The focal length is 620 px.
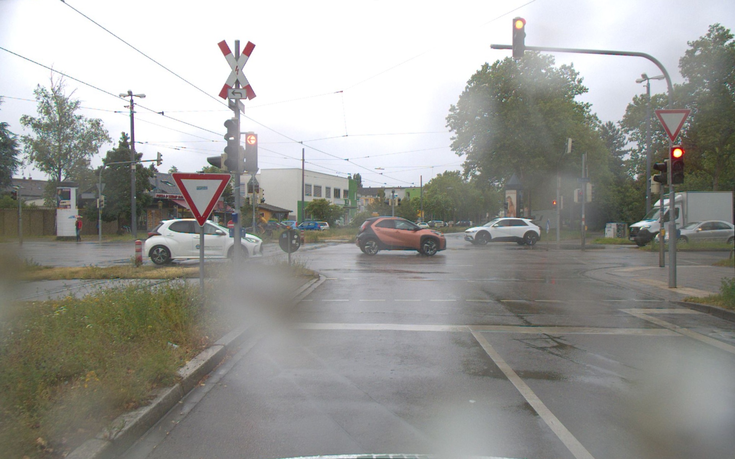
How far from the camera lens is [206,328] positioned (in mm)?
8249

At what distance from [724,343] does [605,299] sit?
4079 millimetres

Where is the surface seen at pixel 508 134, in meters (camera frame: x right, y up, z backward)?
(11.85, 7.67, -54.14)

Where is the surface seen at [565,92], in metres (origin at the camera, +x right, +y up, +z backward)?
(17.78, 11.76, -57.20)

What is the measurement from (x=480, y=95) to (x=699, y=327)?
47151mm

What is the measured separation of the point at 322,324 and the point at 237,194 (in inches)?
85.7

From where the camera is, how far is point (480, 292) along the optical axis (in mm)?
13174

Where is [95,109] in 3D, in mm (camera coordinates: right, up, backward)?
(-3763, 1496, -8351)

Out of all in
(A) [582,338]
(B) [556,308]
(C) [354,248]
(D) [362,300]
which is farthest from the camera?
(C) [354,248]

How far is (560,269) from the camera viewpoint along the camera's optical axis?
19.4 metres

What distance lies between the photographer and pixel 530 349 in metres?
7.46

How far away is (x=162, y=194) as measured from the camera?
867 cm

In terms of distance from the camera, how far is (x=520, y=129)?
54.1 metres

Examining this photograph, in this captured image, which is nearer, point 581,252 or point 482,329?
point 482,329

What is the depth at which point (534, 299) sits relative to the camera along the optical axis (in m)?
12.2

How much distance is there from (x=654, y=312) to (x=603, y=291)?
3.05m

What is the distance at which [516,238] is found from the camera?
37.6m

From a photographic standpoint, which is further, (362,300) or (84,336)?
(362,300)

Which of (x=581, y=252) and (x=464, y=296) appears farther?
(x=581, y=252)

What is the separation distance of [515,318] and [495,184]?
57.6m

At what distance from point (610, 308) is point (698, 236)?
2199 centimetres

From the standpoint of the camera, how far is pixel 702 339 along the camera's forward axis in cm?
825

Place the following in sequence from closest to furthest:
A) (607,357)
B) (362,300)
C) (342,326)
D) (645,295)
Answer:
(607,357)
(342,326)
(362,300)
(645,295)
